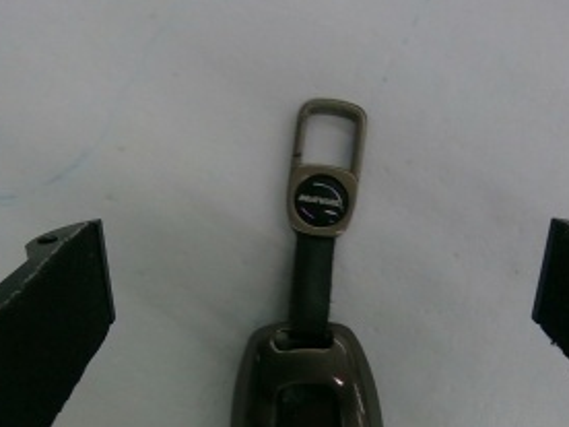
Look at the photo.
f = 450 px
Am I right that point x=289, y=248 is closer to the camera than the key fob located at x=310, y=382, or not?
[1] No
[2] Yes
[1] No
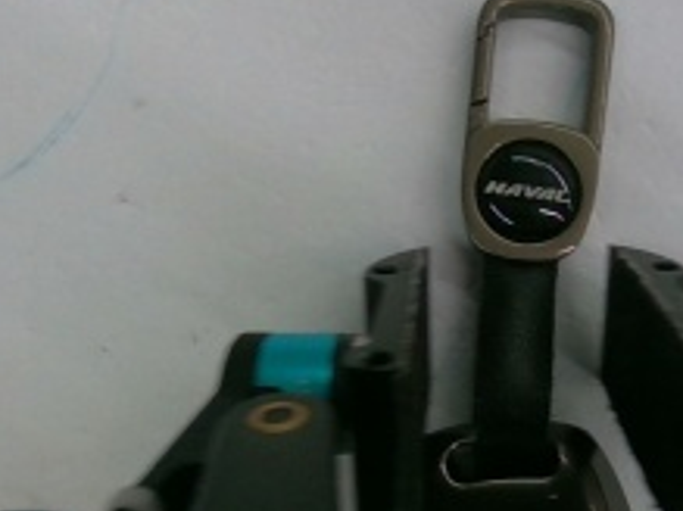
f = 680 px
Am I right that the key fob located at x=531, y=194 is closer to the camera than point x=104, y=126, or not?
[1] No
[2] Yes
[2] Yes
